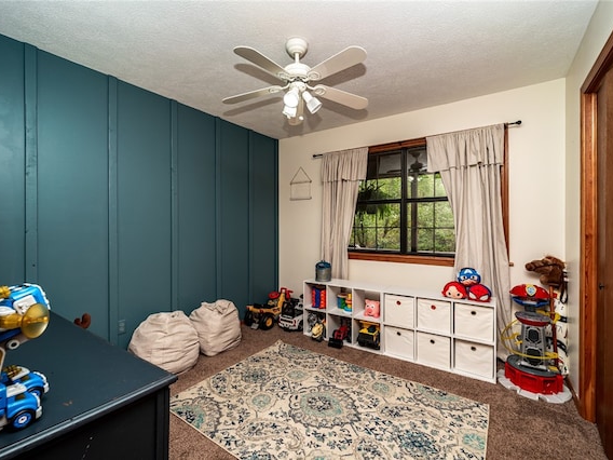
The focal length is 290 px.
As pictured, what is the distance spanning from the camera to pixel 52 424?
72 centimetres

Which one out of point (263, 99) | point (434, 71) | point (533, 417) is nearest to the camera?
point (533, 417)

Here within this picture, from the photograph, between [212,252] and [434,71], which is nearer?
[434,71]

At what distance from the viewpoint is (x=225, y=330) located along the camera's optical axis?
10.1ft

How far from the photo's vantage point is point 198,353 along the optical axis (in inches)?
110

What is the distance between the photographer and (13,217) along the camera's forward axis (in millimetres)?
2170

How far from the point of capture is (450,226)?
10.2 feet

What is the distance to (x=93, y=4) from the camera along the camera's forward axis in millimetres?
1797

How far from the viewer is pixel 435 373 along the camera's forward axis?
2608 mm

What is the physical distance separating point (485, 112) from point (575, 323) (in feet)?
6.77

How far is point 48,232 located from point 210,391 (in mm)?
1799

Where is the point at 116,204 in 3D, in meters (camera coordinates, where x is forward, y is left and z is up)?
(2.71, 1.75, 0.23)

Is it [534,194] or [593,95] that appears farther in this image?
[534,194]

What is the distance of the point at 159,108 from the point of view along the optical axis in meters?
3.01

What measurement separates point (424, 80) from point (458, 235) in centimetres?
155

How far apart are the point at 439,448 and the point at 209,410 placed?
1537 millimetres

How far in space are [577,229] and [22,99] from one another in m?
4.22

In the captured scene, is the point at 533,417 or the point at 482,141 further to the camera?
the point at 482,141

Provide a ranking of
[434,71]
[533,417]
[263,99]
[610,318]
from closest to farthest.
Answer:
[610,318] → [533,417] → [434,71] → [263,99]

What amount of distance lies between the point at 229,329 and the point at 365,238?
6.46 ft

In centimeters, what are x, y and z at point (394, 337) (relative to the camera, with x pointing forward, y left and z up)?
(298, -92, -112)

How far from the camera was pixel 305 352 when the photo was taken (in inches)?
119

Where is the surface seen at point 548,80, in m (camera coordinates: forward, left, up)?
(2.57, -2.22, 1.37)
